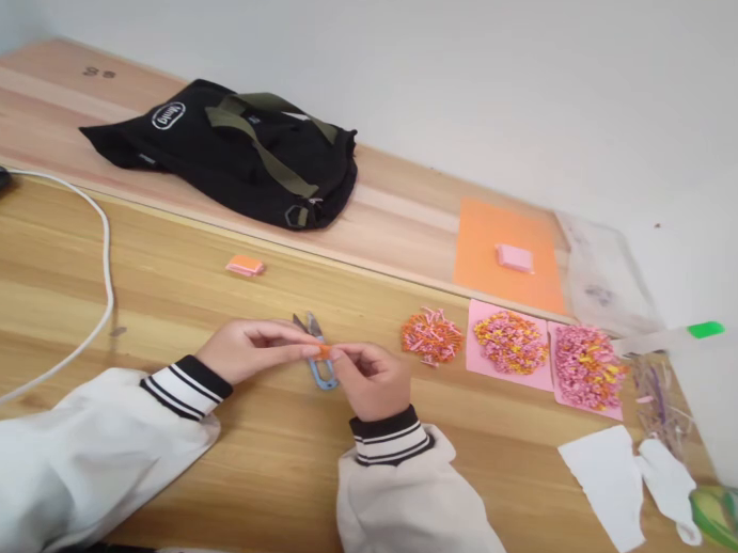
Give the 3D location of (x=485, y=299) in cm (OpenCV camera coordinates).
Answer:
(17.3, 4.6, 49.7)

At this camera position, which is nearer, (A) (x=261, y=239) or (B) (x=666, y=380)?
(A) (x=261, y=239)

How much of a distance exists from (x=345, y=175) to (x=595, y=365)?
20.15 inches

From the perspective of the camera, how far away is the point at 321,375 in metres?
0.34

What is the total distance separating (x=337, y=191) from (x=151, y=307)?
32.8 cm

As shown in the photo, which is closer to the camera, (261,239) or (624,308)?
(261,239)

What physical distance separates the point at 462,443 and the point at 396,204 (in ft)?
1.54

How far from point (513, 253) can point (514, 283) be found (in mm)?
81

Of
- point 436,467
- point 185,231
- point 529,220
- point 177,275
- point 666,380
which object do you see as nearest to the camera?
point 436,467

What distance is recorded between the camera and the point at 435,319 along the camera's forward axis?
1.446 ft

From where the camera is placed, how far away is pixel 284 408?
315mm

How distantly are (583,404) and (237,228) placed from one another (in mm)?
545

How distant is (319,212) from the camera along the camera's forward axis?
47.9cm

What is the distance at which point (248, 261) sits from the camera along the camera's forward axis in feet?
1.30

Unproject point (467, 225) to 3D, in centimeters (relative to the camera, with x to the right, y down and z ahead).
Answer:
(17.6, -11.7, 61.4)

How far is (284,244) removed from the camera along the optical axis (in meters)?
0.45

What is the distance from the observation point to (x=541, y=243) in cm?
63.8

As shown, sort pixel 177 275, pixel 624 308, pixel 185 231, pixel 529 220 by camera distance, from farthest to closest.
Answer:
pixel 529 220
pixel 624 308
pixel 185 231
pixel 177 275

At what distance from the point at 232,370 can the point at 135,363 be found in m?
0.12

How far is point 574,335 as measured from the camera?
1.567 ft

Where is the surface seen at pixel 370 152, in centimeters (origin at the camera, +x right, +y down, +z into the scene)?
(0.2, -30.2, 65.8)

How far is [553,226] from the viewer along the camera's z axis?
692 millimetres
